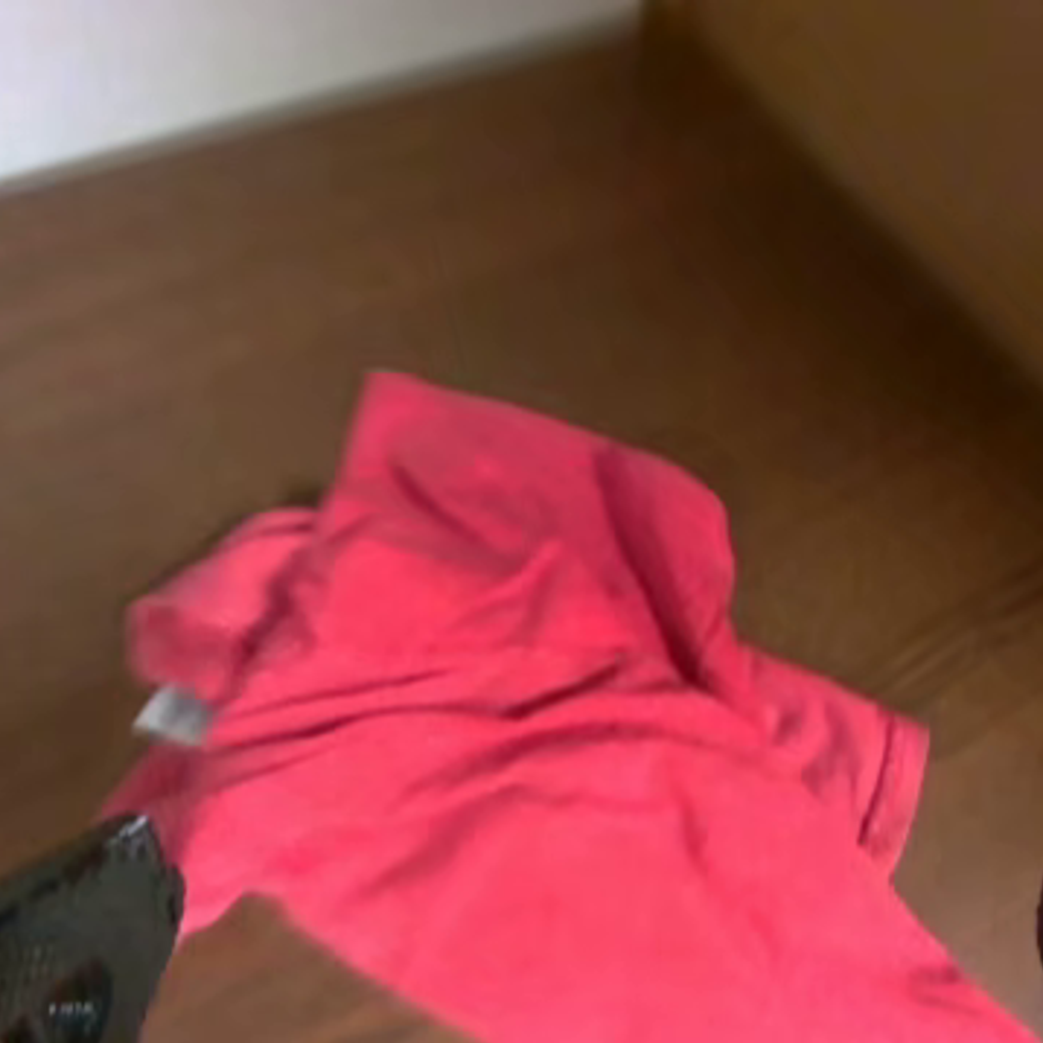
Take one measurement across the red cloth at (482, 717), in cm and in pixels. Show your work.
True size ~ 27.8 cm
Endpoints: (143, 597), (892, 863)
Apparent size = sqrt((892 - 143)**2 + (863 - 597)**2) = 795 px
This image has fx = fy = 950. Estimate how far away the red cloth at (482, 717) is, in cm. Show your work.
Depth = focal length * true size / apparent size = 950 * 27.8 / 795 = 33.2 cm
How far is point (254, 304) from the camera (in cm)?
42.5
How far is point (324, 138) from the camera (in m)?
0.484
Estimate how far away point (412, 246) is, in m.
0.454
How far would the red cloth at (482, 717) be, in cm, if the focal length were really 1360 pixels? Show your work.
Depth = focal length * true size / apparent size = 1360 * 27.8 / 795 = 47.6 cm
